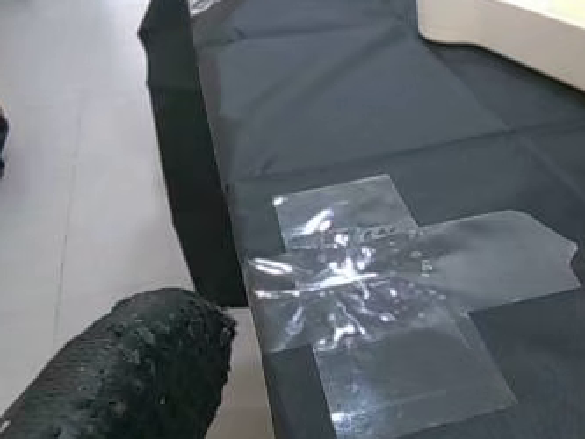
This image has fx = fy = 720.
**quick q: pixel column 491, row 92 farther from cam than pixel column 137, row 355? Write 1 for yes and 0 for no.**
1

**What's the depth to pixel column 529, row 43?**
Approximately 40.6 cm.

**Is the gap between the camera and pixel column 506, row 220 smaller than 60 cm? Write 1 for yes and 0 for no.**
1

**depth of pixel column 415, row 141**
Approximately 36.3 cm.

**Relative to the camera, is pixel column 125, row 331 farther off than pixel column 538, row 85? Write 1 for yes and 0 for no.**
0

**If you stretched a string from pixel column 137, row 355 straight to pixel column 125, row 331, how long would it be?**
Approximately 0.5 cm.

